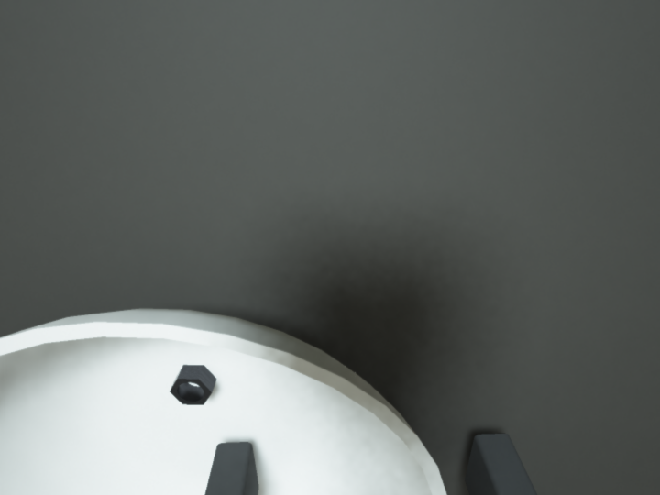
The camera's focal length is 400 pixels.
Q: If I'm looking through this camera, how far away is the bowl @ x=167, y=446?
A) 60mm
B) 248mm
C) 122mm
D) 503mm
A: C) 122mm
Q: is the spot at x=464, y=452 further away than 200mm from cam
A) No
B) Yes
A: A) No
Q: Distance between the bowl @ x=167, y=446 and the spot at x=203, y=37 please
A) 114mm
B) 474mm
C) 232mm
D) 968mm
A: A) 114mm
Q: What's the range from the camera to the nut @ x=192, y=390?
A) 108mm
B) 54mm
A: A) 108mm
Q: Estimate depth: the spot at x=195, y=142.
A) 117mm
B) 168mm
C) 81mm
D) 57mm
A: C) 81mm
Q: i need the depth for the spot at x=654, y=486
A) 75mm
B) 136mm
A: B) 136mm
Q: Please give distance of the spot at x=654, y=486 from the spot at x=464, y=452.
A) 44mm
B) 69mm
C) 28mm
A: B) 69mm
